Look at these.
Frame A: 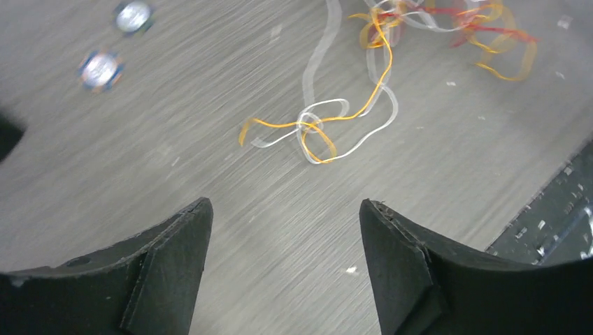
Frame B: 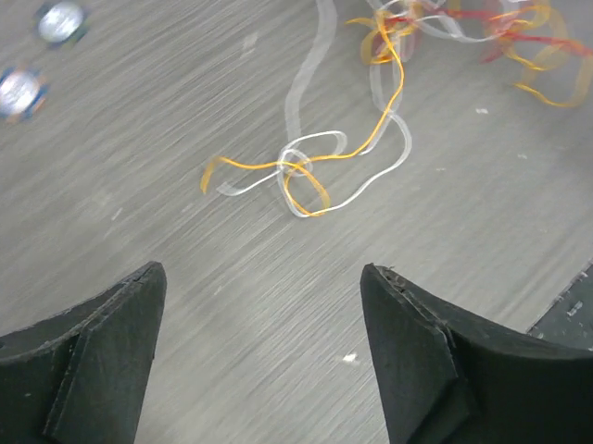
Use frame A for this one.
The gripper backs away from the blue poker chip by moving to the right.
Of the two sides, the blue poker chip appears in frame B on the left.
